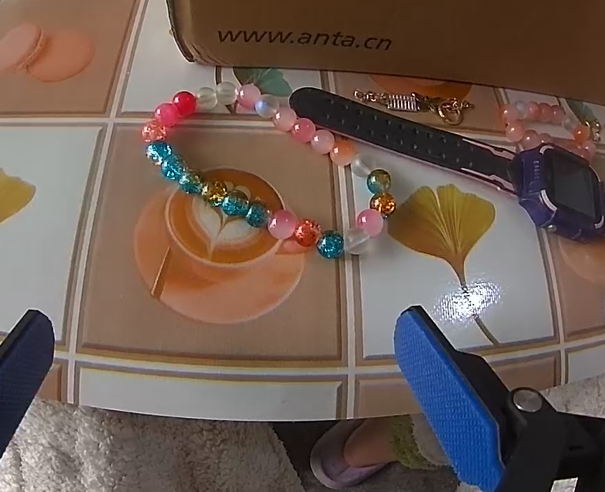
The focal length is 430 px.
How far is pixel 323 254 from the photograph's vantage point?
0.155 meters

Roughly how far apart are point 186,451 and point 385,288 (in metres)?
0.111

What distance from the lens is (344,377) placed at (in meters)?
0.144

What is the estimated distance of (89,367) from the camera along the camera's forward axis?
0.131 metres

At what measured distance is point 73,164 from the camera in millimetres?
154

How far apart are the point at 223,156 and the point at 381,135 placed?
0.068 meters

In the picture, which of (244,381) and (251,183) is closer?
(244,381)

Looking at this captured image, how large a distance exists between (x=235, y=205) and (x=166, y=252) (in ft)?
0.099

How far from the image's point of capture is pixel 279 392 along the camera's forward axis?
0.139 metres

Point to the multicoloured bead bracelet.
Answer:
[265,178]

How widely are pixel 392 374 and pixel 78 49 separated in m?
0.203

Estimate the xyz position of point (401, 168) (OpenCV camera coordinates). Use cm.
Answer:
(4.2, -3.2, 17.7)

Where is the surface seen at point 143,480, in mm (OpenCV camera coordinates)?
(-62, 102, 154)

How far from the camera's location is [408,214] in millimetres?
169

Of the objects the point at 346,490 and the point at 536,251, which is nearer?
the point at 536,251

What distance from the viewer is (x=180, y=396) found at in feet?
0.438

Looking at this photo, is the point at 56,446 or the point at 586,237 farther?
the point at 586,237

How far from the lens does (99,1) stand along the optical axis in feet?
0.619
